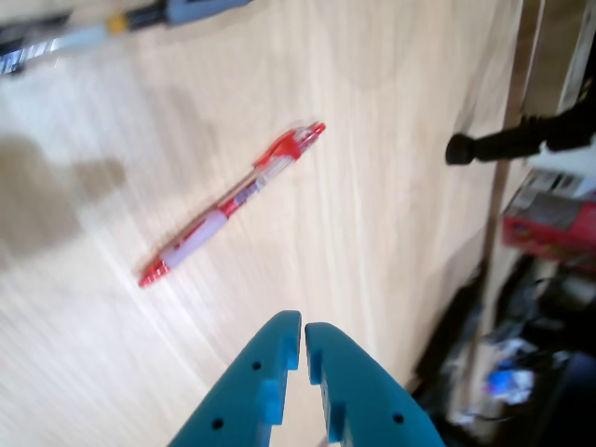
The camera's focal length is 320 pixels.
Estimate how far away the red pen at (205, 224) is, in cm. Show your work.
True size: about 15.5 cm
Opposite edges: (140, 286), (317, 121)
Apparent size = sqrt((317 - 140)^2 + (286 - 121)^2) = 242 px
Distance = focal length * true size / apparent size = 320 * 15.5 / 242 = 20.5 cm
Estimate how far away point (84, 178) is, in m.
0.145
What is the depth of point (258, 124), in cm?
19.3
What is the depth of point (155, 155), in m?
0.161
